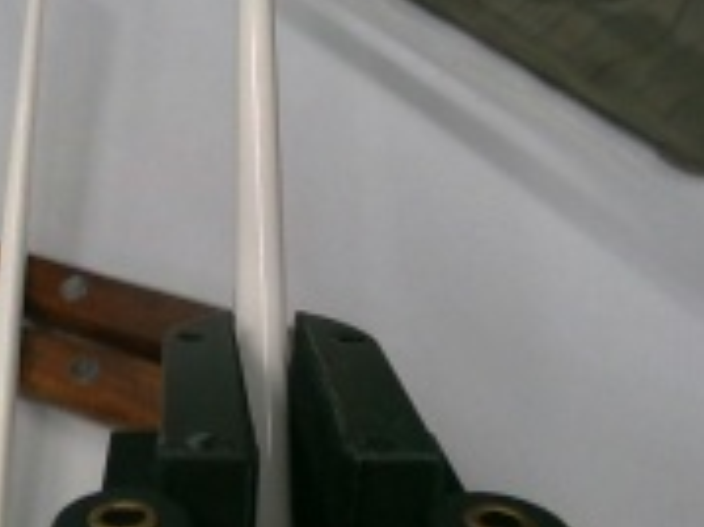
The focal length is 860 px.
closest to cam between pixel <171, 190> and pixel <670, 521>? pixel <670, 521>
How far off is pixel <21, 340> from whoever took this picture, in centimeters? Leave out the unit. 16.8
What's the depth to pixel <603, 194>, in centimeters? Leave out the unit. 21.1
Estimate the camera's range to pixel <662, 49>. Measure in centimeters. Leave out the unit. 20.3
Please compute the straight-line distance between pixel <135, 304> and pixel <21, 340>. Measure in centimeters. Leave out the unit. 2.5
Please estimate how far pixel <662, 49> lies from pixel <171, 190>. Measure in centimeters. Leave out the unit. 11.2
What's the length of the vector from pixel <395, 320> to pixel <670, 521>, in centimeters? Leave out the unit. 6.3
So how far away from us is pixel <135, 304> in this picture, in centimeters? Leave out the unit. 17.4
